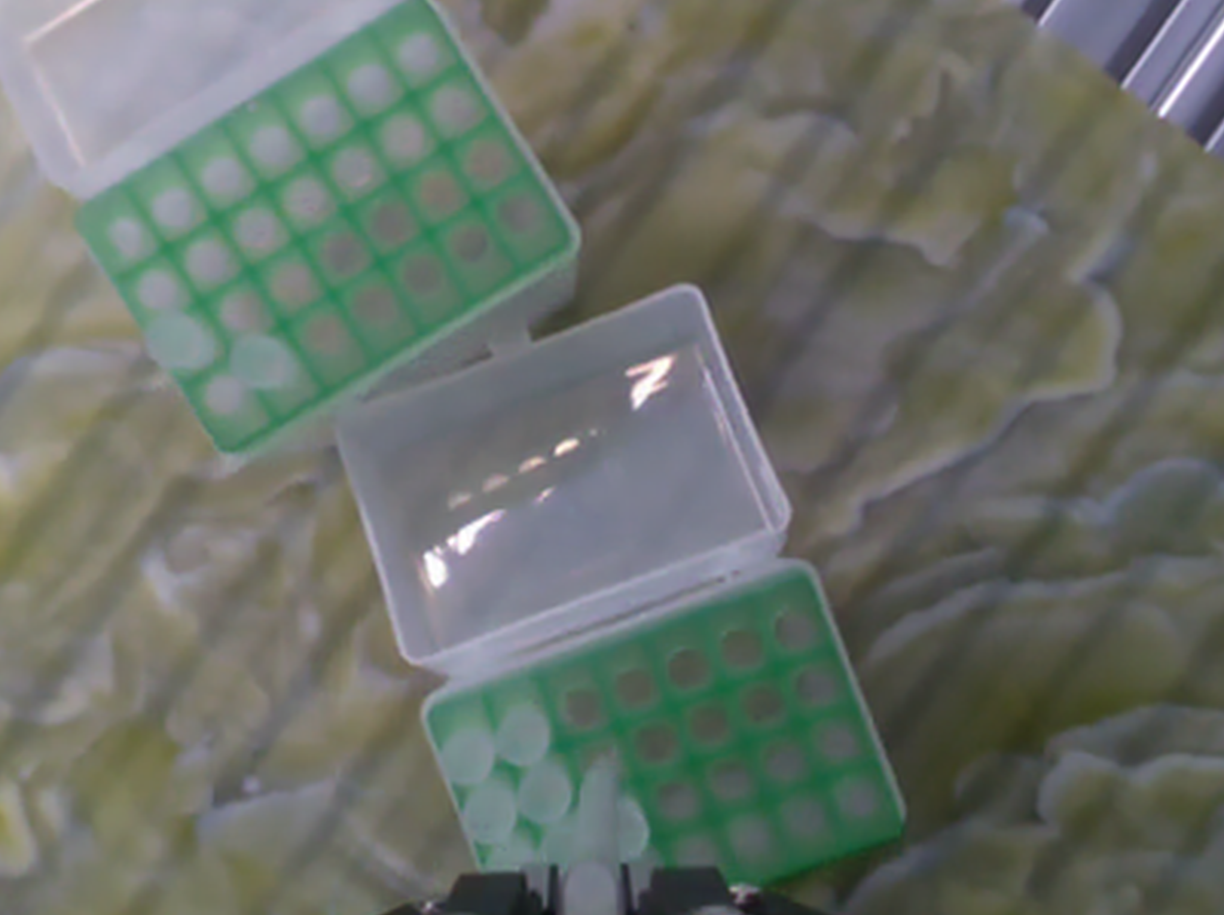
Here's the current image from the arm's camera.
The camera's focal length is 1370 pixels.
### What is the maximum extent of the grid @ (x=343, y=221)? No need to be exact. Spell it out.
Twelve centimetres.

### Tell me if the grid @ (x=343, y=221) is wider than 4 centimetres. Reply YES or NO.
YES.

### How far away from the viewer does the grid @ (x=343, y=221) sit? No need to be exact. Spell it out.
Forty centimetres.

